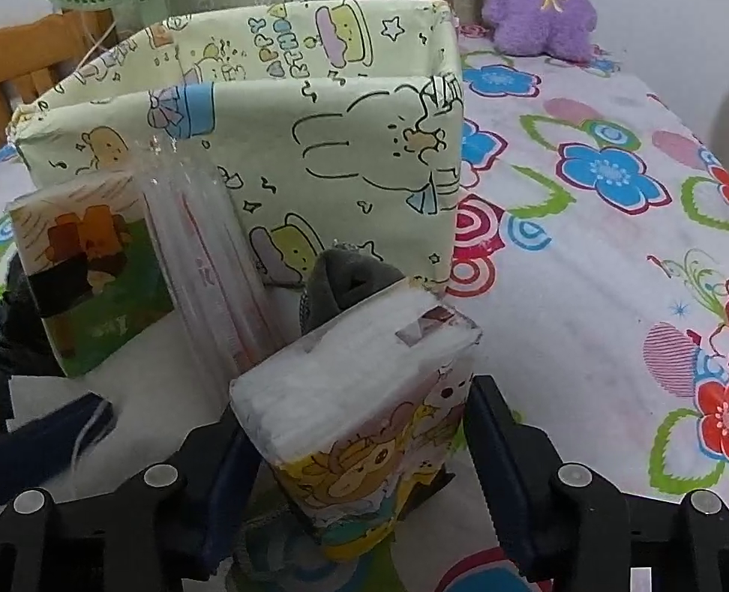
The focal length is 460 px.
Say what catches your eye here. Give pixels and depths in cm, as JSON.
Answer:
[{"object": "box", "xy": [250, 131], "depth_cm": 14.9}, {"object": "tissue pack", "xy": [363, 401], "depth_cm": 8.3}]

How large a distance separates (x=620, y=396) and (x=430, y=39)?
220 mm

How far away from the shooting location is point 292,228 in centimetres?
18.1

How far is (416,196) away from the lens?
164 mm

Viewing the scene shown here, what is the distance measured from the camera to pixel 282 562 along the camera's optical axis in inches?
4.99

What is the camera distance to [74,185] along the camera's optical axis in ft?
0.434

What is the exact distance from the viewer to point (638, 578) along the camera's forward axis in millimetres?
109

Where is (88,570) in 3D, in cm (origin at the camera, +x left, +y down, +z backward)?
(5.0, 5.1, -6.2)

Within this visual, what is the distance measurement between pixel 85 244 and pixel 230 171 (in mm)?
60

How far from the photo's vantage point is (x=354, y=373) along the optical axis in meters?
0.088

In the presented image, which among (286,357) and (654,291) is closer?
(286,357)

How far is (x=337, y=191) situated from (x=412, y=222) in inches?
1.19

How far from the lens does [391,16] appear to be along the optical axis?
0.239 meters

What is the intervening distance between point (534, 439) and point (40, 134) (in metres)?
0.204

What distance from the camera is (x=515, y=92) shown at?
0.361m

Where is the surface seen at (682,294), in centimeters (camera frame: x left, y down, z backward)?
(-15.7, 0.2, -19.0)

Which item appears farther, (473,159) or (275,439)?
(473,159)

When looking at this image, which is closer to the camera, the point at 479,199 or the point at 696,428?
the point at 696,428
